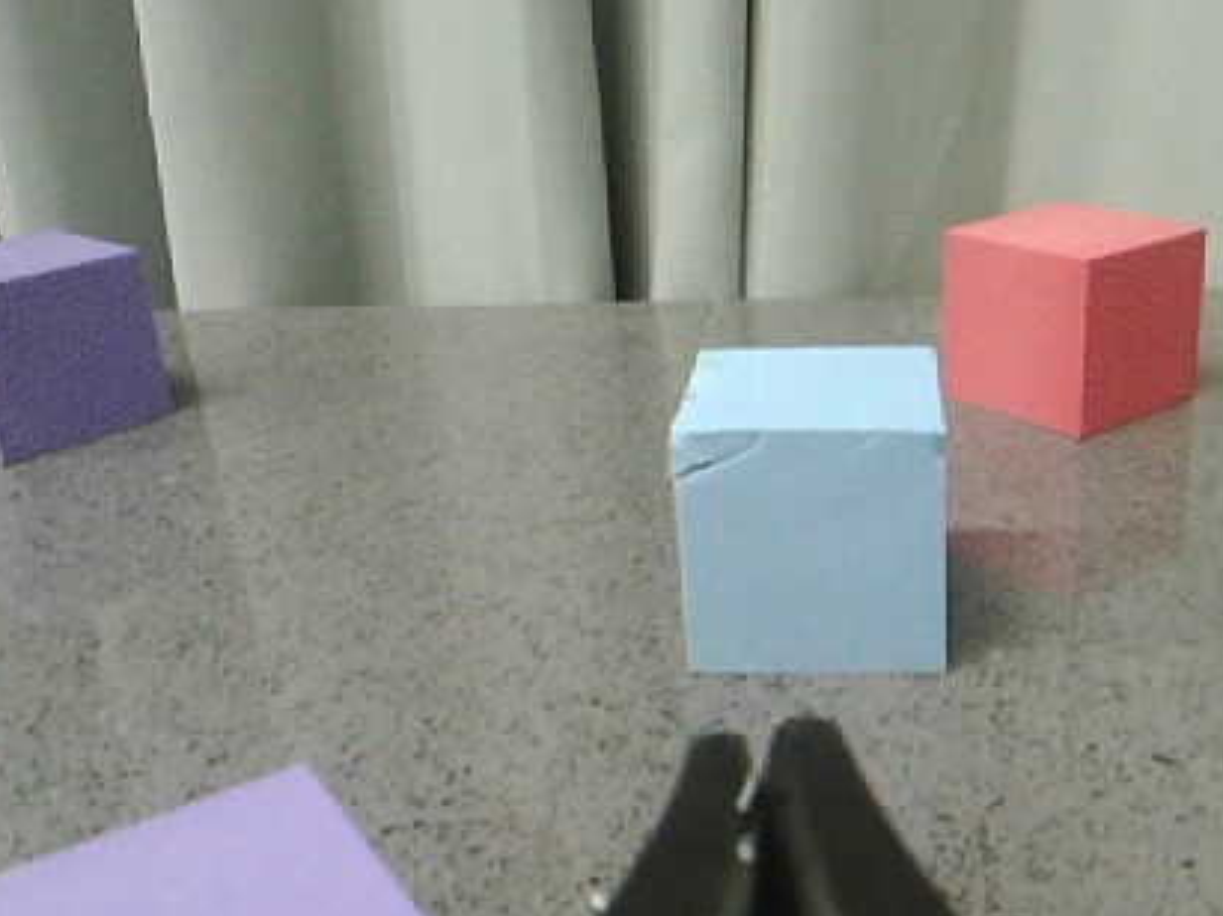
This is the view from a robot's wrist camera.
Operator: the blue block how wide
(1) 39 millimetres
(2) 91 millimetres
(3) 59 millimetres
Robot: (3) 59 millimetres
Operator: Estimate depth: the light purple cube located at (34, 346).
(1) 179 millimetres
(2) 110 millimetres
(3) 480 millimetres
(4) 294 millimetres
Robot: (3) 480 millimetres
